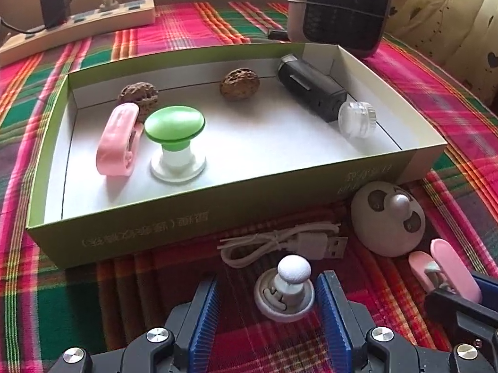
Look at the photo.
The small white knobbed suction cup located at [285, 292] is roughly 24 millimetres across.
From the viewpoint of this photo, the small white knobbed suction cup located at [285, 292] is 111 millimetres away.
